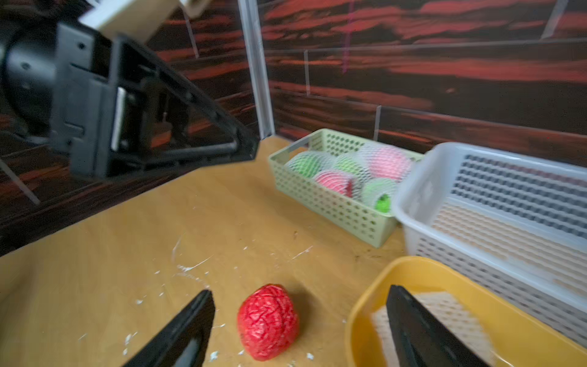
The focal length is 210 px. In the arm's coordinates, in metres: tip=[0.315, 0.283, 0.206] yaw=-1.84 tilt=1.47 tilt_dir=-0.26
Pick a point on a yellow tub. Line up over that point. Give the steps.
Yellow tub: pixel (526, 343)
Going straight down, the gripper lands: below the image
Gap right in the image ≈ 0.218 m
Gap up in the image ≈ 0.040 m
Image right, in the arm's axes = (cos(yaw), sin(yaw)) = (cos(-1.84), sin(-1.84)) = (-0.266, -0.964)
Image up, in the arm's axes = (-sin(yaw), cos(yaw)) = (0.964, -0.266)
Move = gap right × image right + gap up × image up = 0.218 × (-0.266, -0.964) + 0.040 × (0.964, -0.266) = (-0.019, -0.221) m
Goal = tip + move = (0.315, 0.283) + (-0.019, -0.221) = (0.296, 0.062) m
Distance to move = √((-0.019)² + (-0.221)²) = 0.222 m
Lined up already (within 0.02 m)? 0.222 ≥ 0.02, so no
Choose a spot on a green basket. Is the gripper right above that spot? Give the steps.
Green basket: pixel (371, 224)
Going straight down, the gripper lands: below the image
Gap right in the image ≈ 0.110 m
Gap up in the image ≈ 0.193 m
Image right, in the arm's axes = (cos(yaw), sin(yaw)) = (cos(-1.84), sin(-1.84)) = (-0.266, -0.964)
Image up, in the arm's axes = (-sin(yaw), cos(yaw)) = (0.964, -0.266)
Move = gap right × image right + gap up × image up = 0.110 × (-0.266, -0.964) + 0.193 × (0.964, -0.266) = (0.157, -0.157) m
Goal = tip + move = (0.315, 0.283) + (0.157, -0.157) = (0.472, 0.126) m
Distance to move = √(0.157² + (-0.157)²) = 0.222 m
Lined up (within 0.02 m)? 0.222 ≥ 0.02, so no
